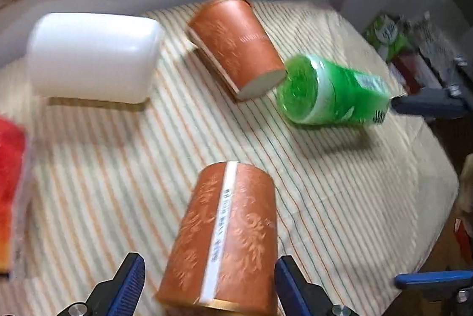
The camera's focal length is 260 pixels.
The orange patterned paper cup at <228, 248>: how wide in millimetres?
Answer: 56 mm wide.
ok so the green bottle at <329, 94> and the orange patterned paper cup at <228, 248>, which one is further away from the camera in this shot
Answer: The green bottle, it's more distant.
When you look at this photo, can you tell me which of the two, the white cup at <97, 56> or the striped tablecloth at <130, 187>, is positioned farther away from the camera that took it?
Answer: The striped tablecloth is further away.
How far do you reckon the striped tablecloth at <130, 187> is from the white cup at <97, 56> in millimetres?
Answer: Somewhere around 98 mm.
